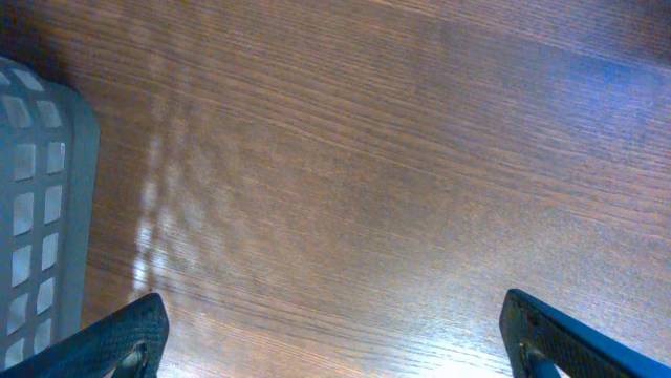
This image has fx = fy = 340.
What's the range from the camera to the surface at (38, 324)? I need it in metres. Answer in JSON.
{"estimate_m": 0.249}
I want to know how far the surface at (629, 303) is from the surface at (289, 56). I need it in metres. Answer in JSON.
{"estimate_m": 0.319}
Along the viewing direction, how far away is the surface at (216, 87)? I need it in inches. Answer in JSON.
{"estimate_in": 10.3}
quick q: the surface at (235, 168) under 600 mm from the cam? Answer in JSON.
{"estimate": true}
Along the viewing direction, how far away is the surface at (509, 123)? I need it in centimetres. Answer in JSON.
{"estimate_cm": 24.4}
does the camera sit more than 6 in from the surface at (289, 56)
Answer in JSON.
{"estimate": true}
